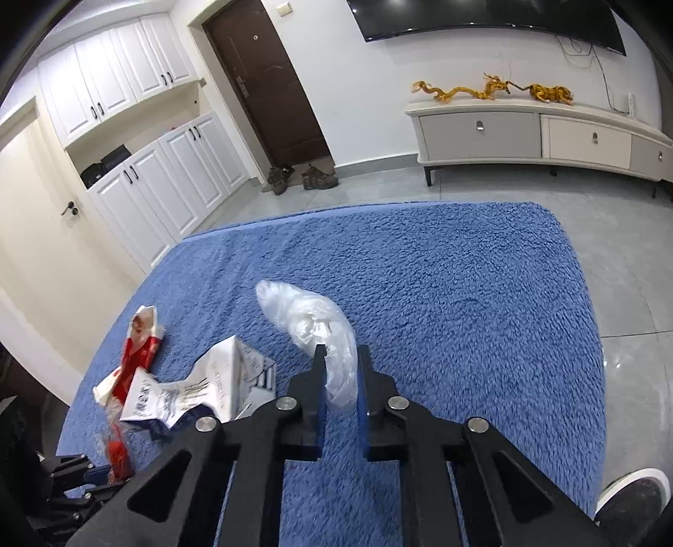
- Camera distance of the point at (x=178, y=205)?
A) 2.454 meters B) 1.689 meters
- B
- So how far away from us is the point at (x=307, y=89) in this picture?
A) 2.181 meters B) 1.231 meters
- B
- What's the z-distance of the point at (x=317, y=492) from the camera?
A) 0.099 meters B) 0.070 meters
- A
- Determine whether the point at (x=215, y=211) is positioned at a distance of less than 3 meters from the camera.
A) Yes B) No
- A
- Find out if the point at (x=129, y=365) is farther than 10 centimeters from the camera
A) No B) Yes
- B
